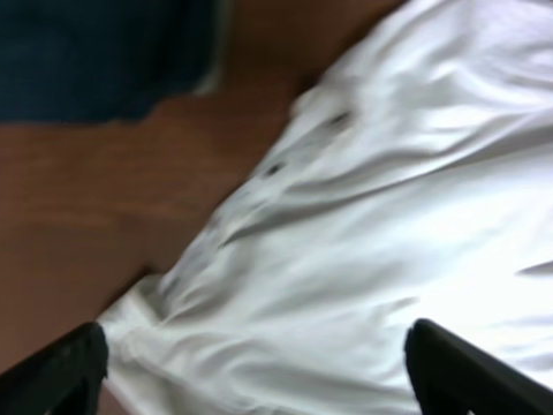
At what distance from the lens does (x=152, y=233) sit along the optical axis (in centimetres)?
27.4

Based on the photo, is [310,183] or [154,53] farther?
[310,183]

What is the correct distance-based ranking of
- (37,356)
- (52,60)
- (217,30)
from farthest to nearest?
(217,30)
(52,60)
(37,356)

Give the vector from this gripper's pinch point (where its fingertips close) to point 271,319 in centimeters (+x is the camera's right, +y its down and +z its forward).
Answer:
(0.2, 4.8, 17.8)

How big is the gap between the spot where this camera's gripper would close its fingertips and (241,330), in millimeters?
189

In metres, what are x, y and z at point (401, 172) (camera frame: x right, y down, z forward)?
(0.087, -0.025, 0.268)

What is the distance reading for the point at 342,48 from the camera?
272mm

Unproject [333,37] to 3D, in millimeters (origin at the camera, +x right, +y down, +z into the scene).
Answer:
(41, -123, 272)

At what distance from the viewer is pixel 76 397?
0.080 m

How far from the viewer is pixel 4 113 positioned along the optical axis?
0.217 metres

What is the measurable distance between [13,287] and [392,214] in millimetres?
291

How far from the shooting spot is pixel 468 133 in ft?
0.887

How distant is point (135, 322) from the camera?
0.902ft

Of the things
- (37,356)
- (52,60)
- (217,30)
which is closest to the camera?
(37,356)

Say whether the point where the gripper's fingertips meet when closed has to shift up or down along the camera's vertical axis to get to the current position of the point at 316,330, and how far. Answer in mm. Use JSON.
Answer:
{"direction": "down", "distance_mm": 55}

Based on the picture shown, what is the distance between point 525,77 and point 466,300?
0.162 meters

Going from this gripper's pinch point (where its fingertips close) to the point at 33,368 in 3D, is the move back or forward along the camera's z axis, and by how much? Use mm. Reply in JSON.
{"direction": "back", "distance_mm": 29}

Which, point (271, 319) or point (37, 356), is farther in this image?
point (271, 319)

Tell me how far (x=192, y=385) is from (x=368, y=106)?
0.238 meters

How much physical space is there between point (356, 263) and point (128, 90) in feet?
0.625

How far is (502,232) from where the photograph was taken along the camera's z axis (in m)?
0.272

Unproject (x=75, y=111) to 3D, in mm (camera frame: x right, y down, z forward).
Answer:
(-122, -58, 220)

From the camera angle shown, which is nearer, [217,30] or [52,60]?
[52,60]

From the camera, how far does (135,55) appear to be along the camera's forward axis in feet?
0.710

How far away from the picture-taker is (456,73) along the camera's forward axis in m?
0.266

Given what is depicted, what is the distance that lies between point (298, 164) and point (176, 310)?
14.1cm

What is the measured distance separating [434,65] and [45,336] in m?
0.346
